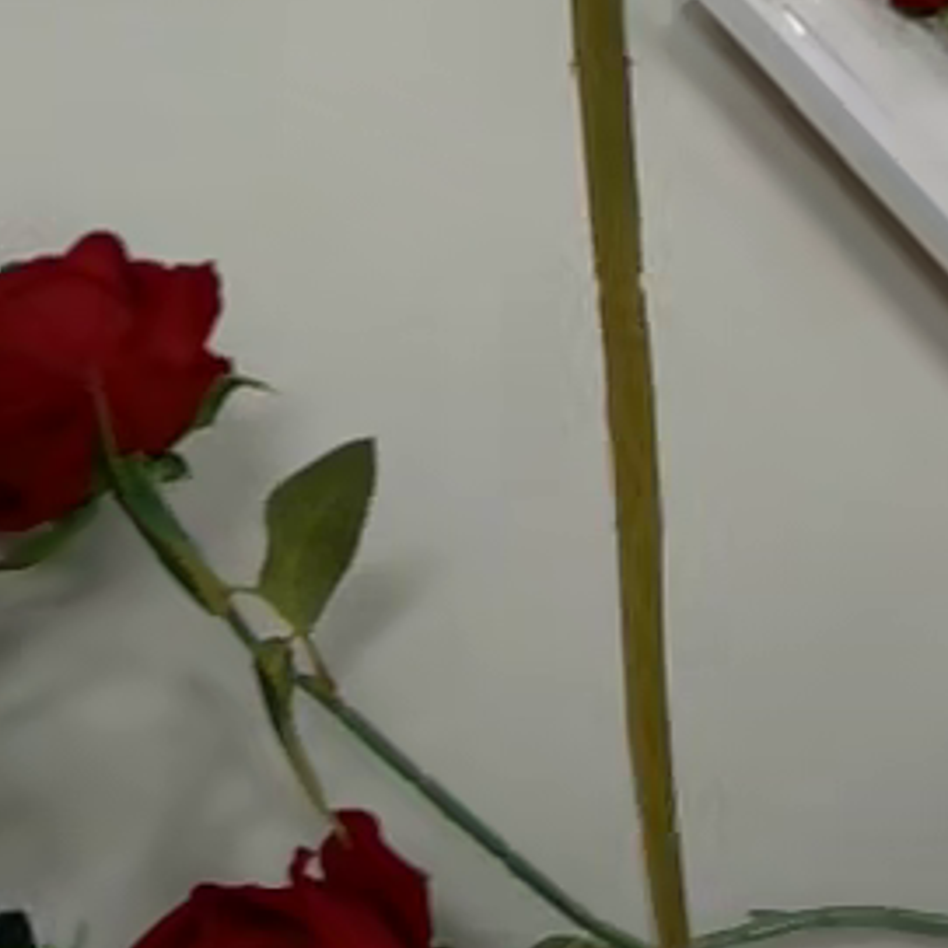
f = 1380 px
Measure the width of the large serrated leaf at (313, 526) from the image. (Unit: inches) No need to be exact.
Around 1 inch, I'd say.
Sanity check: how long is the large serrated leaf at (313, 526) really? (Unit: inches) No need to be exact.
My estimate is 2 inches.
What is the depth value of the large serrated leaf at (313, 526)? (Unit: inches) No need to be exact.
That's 15 inches.
